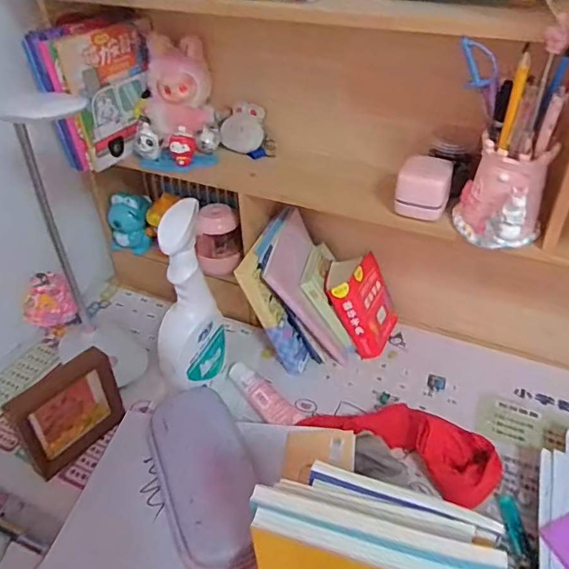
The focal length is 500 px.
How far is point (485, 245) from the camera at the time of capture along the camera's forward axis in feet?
1.743

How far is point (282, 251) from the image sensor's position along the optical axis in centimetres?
72.0

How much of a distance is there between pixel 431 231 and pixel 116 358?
0.472 meters

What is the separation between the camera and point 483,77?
46.2cm

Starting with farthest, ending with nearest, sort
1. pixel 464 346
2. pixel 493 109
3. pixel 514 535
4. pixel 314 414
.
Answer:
pixel 464 346, pixel 314 414, pixel 514 535, pixel 493 109

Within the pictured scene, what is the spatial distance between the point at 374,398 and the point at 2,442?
0.500 meters

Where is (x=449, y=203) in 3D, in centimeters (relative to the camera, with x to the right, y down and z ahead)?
(20.1, -9.8, 59.4)

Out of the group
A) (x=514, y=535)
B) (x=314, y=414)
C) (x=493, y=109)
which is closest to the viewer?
(x=493, y=109)

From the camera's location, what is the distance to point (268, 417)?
666mm

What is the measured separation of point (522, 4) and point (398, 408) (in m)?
0.489

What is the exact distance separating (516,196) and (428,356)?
1.153 feet

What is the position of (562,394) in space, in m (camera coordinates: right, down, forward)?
(0.399, 0.158, 0.703)

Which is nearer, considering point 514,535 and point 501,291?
point 514,535

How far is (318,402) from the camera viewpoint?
708 mm

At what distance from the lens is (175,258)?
0.585 meters

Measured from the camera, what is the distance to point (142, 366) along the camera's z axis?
75.5cm

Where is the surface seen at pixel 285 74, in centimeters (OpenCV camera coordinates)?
(0.2, -29.7, 69.3)

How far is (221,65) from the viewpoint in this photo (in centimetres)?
72.0

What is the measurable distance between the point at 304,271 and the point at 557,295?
0.359m

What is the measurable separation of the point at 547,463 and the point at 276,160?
52.1 centimetres

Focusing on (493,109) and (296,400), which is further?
(296,400)

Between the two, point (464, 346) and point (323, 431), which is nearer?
point (323, 431)

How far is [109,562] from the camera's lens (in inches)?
22.71
